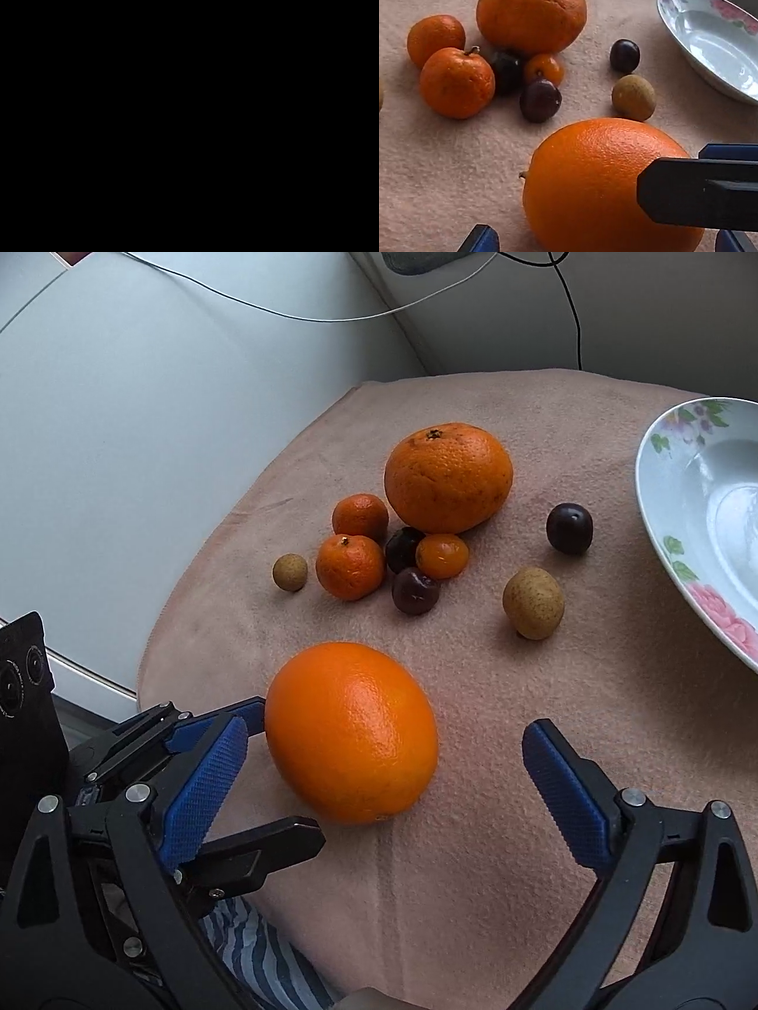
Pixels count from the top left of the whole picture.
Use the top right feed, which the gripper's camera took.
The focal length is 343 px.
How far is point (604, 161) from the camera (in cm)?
11.7
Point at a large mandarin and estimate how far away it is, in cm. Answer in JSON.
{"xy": [530, 10], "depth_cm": 18.6}
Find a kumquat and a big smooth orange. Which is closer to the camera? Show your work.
Kumquat: pixel (545, 69), depth ≈ 19.7 cm
Big smooth orange: pixel (610, 196), depth ≈ 11.3 cm
Depths: 11.3 < 19.7
Closer: big smooth orange
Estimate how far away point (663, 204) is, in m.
0.10
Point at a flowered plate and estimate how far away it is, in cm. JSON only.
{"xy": [726, 51], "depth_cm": 33.1}
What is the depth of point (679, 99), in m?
0.26
